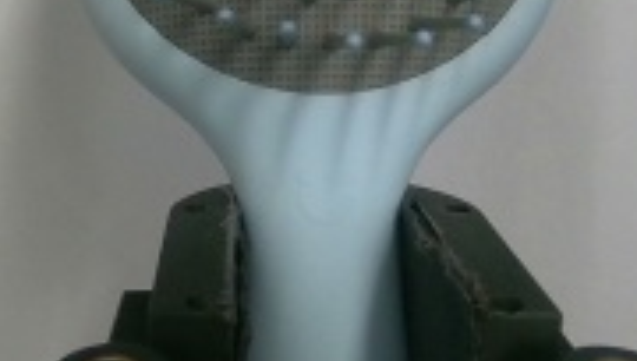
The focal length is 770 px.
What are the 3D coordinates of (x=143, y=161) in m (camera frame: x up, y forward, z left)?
(0.004, 0.173, 0.040)

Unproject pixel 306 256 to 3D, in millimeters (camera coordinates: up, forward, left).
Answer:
(-9, 91, 2)

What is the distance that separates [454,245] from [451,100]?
0.064ft

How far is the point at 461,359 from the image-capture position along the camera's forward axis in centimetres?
7.4

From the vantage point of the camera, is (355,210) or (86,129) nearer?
(355,210)

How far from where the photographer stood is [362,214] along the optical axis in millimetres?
93

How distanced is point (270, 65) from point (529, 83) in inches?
4.11

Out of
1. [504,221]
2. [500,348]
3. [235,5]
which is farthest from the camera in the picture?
[504,221]

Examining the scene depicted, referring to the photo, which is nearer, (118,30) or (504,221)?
(118,30)

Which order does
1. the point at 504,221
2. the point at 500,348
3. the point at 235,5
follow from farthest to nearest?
the point at 504,221 > the point at 235,5 > the point at 500,348

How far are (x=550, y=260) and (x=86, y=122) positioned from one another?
4.25 inches

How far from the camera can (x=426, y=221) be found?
0.310 ft

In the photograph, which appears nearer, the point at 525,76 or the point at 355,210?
the point at 355,210

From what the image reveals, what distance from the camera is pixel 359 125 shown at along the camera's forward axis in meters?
0.09

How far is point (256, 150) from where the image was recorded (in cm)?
9.2

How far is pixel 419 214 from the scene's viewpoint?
96 mm

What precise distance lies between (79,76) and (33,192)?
1.18 inches

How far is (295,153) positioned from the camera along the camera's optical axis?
0.09 m

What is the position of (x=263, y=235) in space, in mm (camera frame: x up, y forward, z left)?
(-7, 93, 7)

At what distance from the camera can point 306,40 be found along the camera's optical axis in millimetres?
92

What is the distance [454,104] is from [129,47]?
4.0 centimetres

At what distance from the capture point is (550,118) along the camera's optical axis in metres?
0.18
